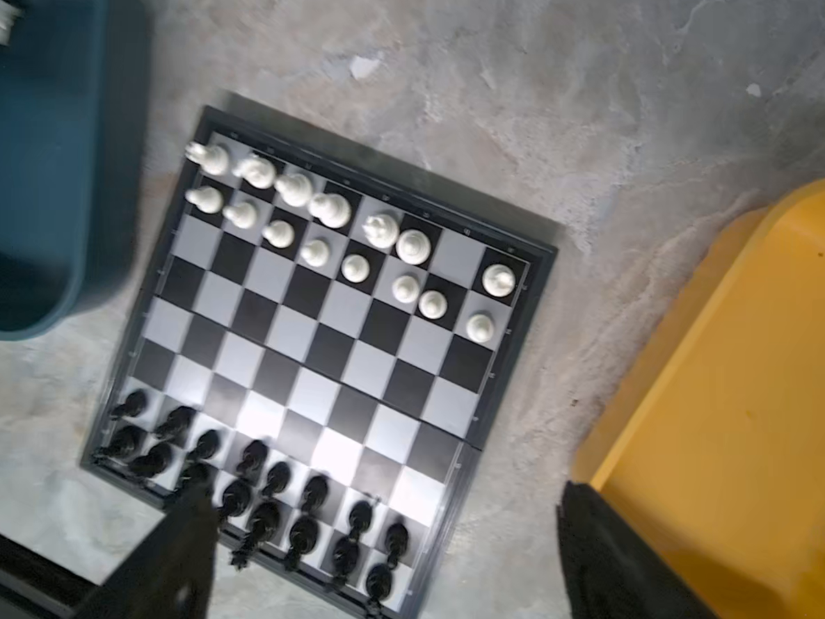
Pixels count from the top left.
[request] Someone directly in front of the camera, looking back at it, wants to face the white pawn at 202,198. Should they turn left or right?
[A] right
[B] left
[reply] A
[request] Which way should I slide the crop box to centre the yellow tray at 810,447, left or right?
[A] left
[B] right
[reply] B
[request] To close the horizontal gap between the white pawn and the gripper by moving only the gripper, should it be shifted right or left?
[A] right
[B] left
[reply] B
